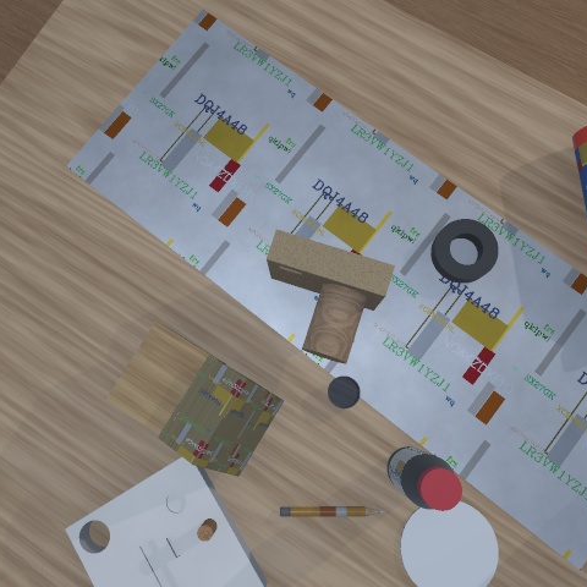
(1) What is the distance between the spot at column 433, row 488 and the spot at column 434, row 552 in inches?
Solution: 6.0
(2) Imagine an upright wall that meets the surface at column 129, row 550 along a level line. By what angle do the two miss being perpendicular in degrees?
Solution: 0
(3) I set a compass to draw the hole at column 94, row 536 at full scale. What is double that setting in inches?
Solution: 1.1
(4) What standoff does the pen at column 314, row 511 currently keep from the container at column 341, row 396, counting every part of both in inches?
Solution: 3.6
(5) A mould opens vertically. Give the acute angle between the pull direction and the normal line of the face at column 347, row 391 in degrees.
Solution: 0
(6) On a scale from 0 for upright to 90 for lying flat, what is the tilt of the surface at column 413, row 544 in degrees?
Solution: 90
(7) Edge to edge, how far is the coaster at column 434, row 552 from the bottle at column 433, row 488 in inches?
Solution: 0.5
